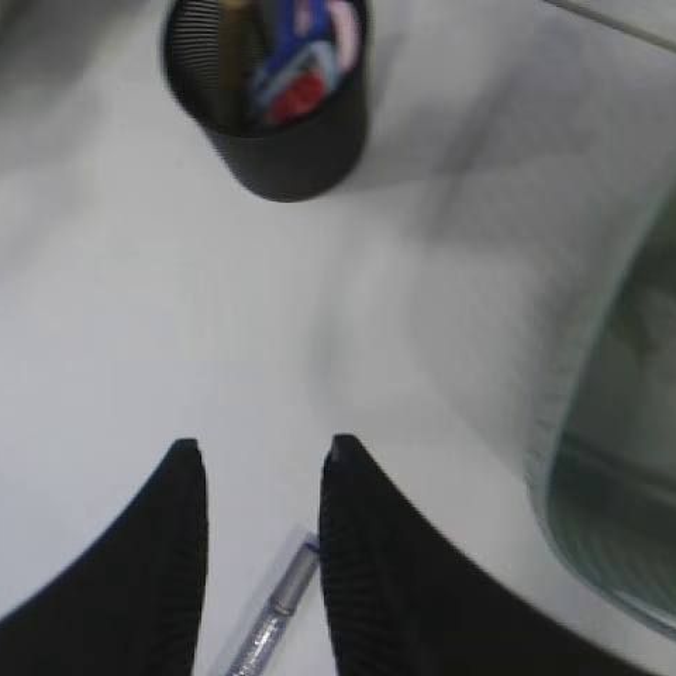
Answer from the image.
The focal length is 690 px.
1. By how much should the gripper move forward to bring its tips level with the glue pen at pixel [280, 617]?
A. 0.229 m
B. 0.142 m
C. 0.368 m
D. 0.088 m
B. 0.142 m
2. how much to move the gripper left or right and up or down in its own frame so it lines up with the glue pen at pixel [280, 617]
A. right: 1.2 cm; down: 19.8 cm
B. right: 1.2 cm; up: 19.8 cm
A. right: 1.2 cm; down: 19.8 cm
